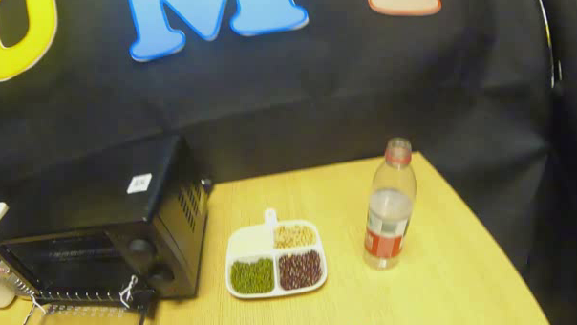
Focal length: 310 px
[request] Tell me if point (15, 268) is beyond 60 cm from the camera.
[reply] No.
[request] In terms of distance from the camera, by what margin does point (17, 134) exceed point (280, 305)? Tell me briefly.
[reply] by 11.7 cm
[request] Of the two, point (499, 301) and point (157, 107), which is closest to the camera? Answer in a sentence.
[reply] Point (499, 301) is nearer the lens.
[request] What distance separates point (223, 159) from the camera? Answer in a sentence.
[reply] I'd estimate 67.3 cm.
[request] Length of the straight line joining point (365, 53) and point (17, 134)? Tell me briefly.
[reply] 78.7 cm or so.
[request] dist point (223, 159) to point (15, 268)? Tell me briefly.
[reply] Straight line: 49.9 cm.
[request] distance from camera to point (365, 53)? Answer in a sentence.
[reply] It's roughly 57.2 cm from the lens.
